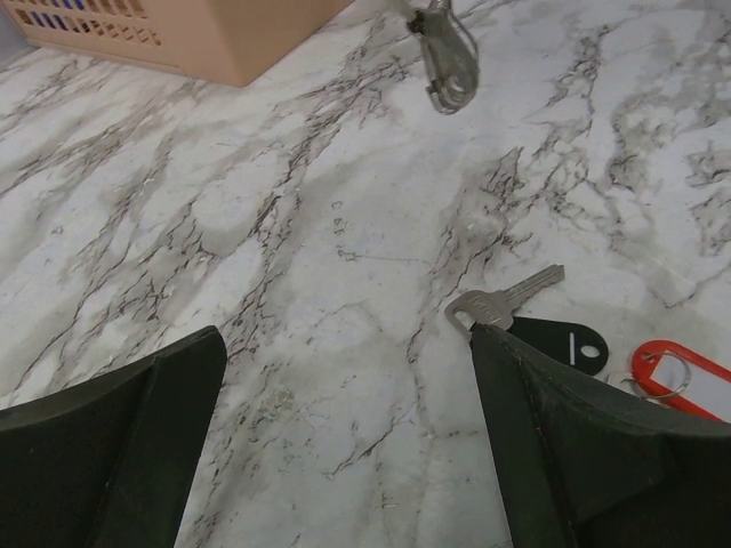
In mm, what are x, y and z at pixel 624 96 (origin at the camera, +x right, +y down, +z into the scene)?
(142, -103, 248)

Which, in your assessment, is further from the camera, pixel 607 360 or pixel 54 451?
pixel 607 360

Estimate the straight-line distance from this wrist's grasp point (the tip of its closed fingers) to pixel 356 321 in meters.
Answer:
0.036

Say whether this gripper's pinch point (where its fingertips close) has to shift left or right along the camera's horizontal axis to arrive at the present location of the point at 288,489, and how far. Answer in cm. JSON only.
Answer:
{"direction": "left", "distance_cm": 2.0}

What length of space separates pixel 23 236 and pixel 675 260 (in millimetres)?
335

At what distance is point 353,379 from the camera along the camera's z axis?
0.169 meters

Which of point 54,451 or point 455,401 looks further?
point 455,401

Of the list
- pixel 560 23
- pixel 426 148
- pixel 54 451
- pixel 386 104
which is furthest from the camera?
pixel 560 23

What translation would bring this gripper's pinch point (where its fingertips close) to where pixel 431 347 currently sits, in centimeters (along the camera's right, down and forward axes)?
(3.1, 0.7, 2.3)

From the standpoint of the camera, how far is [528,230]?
20.0 centimetres

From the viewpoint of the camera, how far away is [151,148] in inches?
11.59

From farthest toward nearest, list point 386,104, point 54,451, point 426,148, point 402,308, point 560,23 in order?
point 560,23
point 386,104
point 426,148
point 402,308
point 54,451

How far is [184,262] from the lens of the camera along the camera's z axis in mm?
223

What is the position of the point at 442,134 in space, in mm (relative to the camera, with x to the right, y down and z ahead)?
(41, -82, 253)

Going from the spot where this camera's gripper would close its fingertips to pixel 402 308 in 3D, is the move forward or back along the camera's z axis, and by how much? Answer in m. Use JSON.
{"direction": "forward", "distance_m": 0.036}

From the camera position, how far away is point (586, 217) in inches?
7.83

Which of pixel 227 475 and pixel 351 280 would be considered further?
pixel 351 280

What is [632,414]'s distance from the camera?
2.91 inches

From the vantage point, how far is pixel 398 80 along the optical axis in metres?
0.296

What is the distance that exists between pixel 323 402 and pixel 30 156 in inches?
11.84

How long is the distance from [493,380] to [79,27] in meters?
0.465

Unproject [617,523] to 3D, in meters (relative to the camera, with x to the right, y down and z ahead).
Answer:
(0.038, 0.037, 0.068)

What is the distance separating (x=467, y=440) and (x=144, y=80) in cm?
37.3

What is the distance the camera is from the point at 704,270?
6.82 inches

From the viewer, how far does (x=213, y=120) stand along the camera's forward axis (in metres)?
0.304

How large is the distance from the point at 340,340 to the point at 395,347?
2.3 cm

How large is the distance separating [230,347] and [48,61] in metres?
0.416
